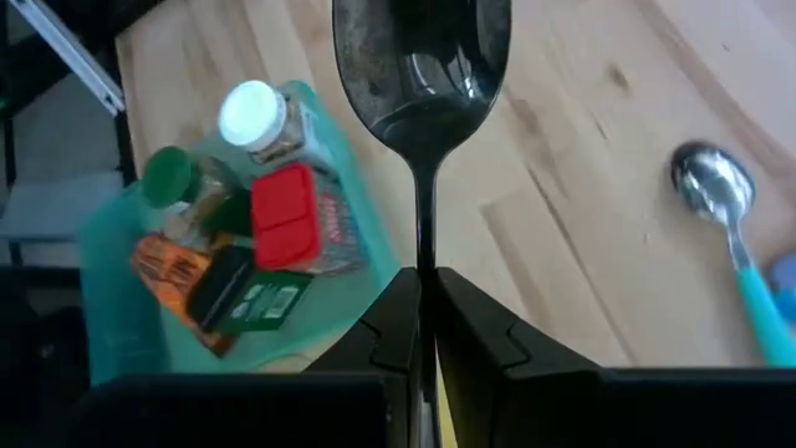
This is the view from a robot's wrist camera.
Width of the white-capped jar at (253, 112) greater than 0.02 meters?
yes
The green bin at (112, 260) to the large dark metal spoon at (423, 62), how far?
0.378 meters
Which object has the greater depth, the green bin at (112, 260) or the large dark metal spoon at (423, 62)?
the green bin
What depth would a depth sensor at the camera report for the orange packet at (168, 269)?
0.360 meters
